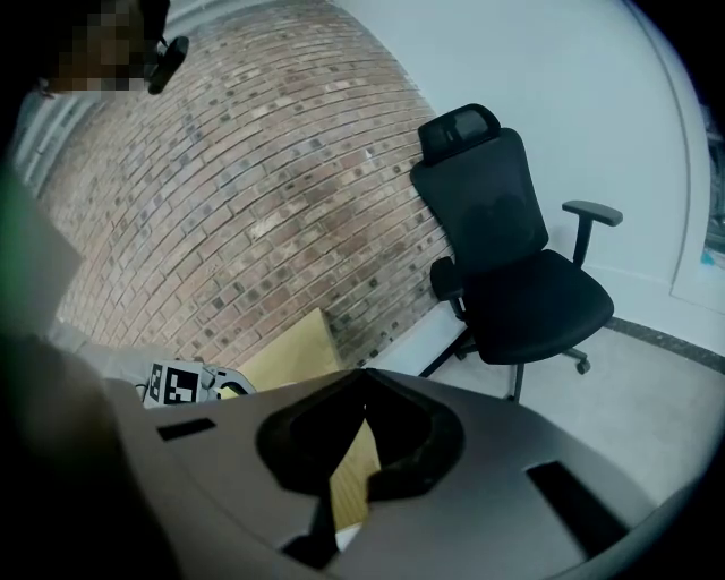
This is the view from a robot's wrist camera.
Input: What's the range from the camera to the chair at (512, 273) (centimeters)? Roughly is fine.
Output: 60 cm
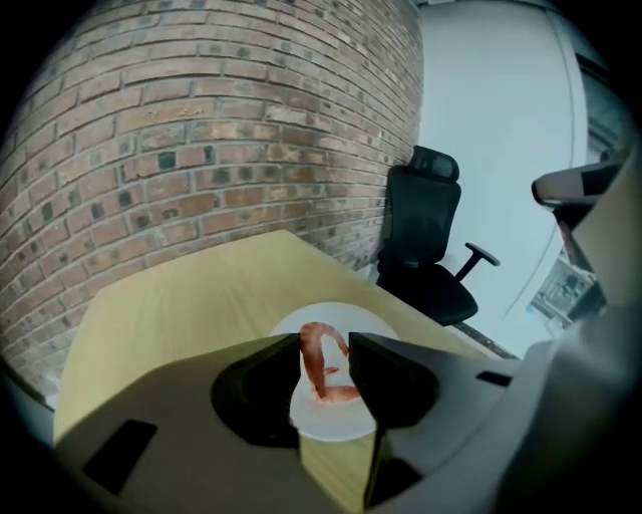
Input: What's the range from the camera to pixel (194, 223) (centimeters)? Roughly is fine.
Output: 32 cm
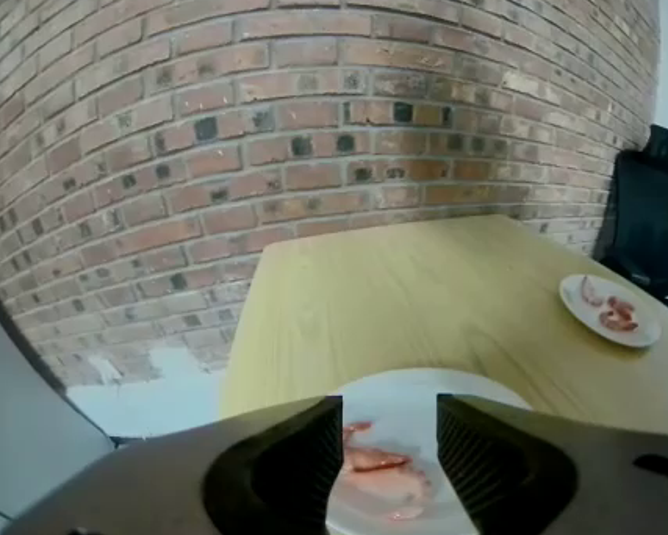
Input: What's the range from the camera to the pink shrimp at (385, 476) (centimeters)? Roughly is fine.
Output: 12 cm
